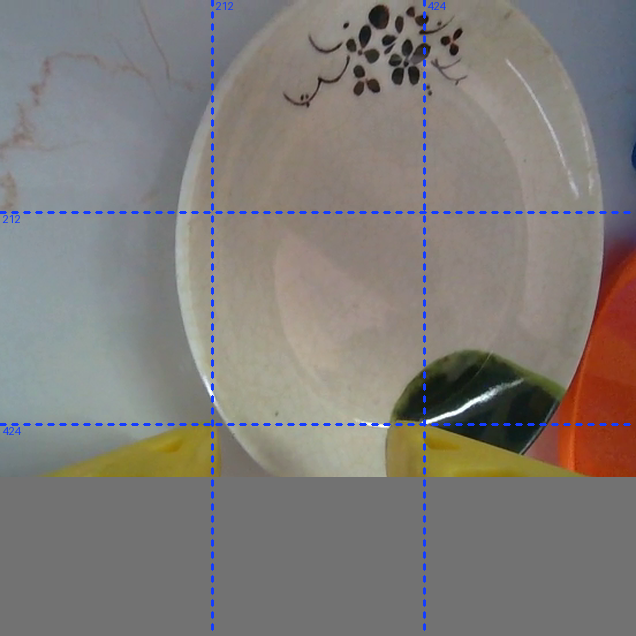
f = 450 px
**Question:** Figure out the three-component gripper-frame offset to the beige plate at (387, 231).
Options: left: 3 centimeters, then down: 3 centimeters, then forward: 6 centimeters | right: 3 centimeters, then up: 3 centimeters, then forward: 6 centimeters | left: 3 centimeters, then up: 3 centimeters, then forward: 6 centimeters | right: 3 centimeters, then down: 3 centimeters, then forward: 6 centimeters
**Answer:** right: 3 centimeters, then up: 3 centimeters, then forward: 6 centimeters

